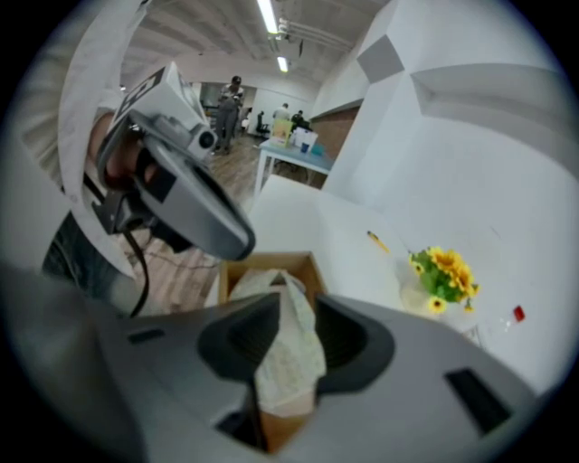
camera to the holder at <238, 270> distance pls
About 17.1 cm from the camera.
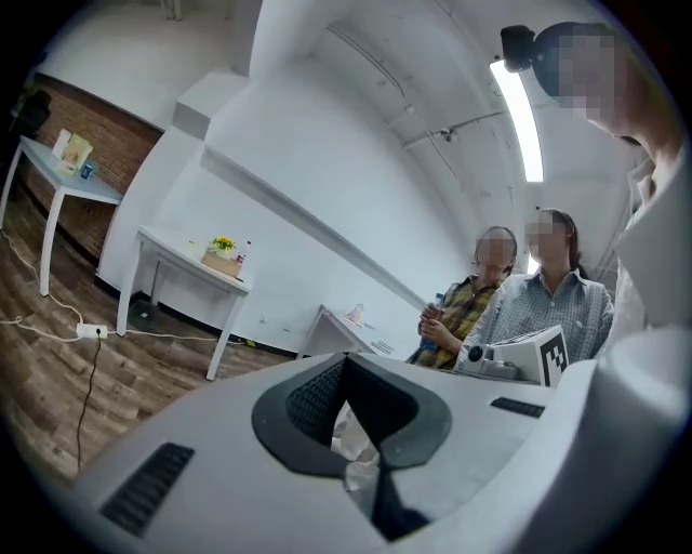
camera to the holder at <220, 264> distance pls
About 80.3 cm from the camera.
